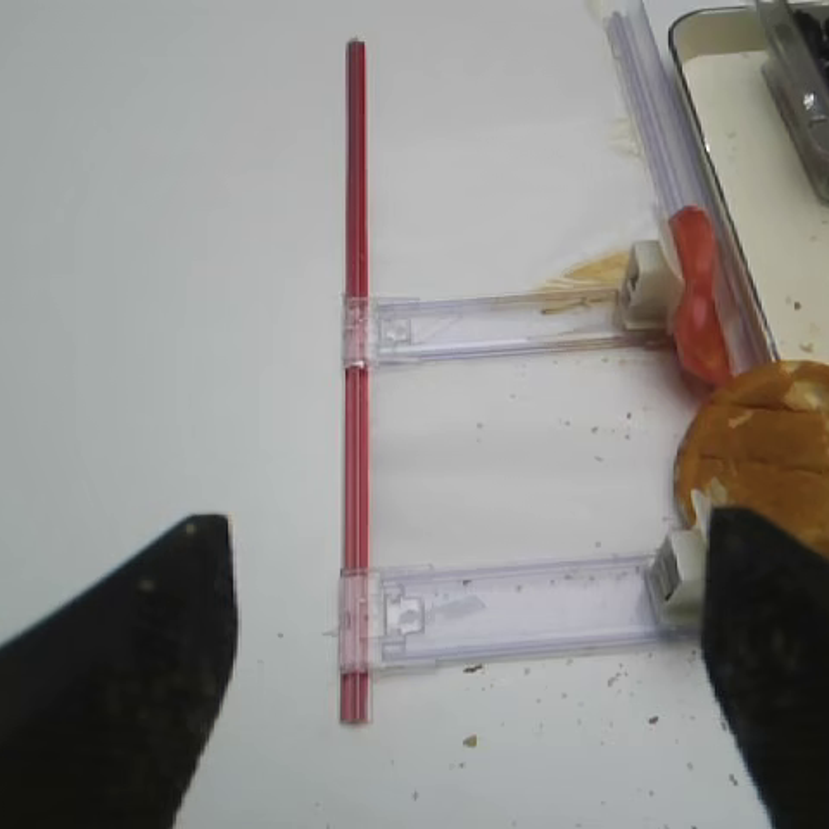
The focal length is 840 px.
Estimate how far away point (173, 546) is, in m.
0.10
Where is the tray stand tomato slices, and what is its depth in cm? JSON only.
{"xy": [696, 311], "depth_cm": 35.6}
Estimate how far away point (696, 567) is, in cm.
29.2
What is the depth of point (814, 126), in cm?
42.9
